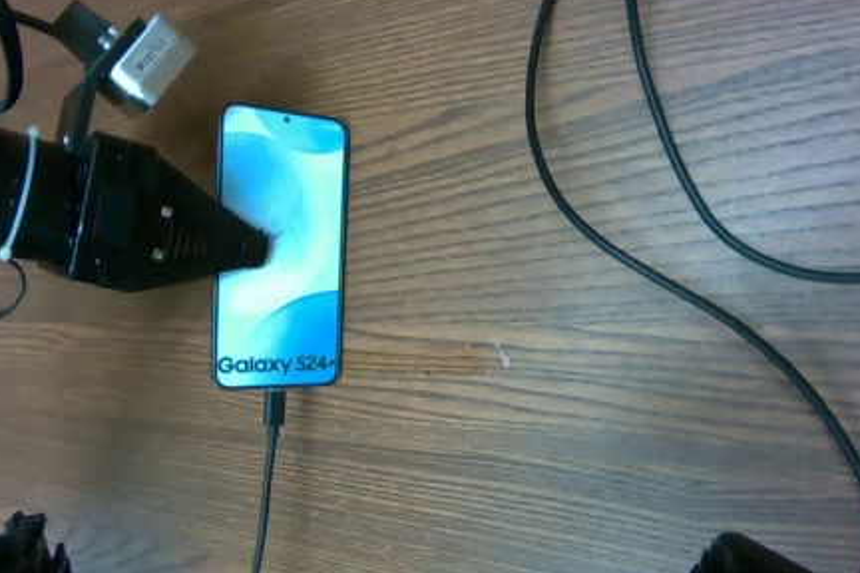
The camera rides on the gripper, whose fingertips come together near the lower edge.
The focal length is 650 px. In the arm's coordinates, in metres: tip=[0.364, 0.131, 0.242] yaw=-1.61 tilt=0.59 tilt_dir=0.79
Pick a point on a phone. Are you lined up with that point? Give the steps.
Phone: at (285, 150)
Where the gripper would land: (621, 381)
Offset right in the picture ≈ -0.183 m
Offset up in the picture ≈ 0.125 m
Picture right, in the arm's axes = (cos(yaw), sin(yaw)) = (cos(-1.61), sin(-1.61)) = (-0.039, -0.999)
Picture up, in the arm's axes = (-sin(yaw), cos(yaw)) = (0.999, -0.039)
Move = offset right * picture right + offset up * picture up = -0.183 * (-0.039, -0.999) + 0.125 * (0.999, -0.039) = (0.132, 0.178) m
Target = tip + move = (0.364, 0.131) + (0.132, 0.178) = (0.496, 0.309) m
Length of the move = sqrt(0.132^2 + 0.178^2) = 0.222 m
Lined up (within 0.02 m)? 0.222 >= 0.02, so no
